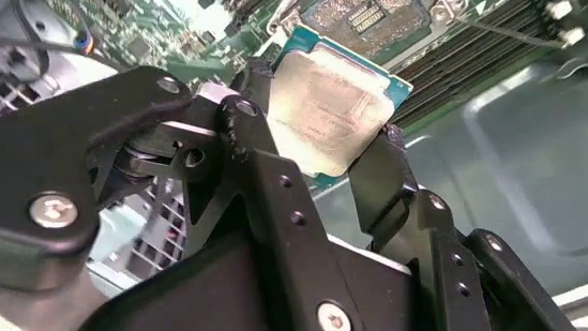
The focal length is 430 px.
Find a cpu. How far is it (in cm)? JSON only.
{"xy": [335, 104], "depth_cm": 14.3}
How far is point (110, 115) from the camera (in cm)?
8.4
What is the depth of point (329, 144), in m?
0.151
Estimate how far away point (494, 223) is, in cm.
21.3
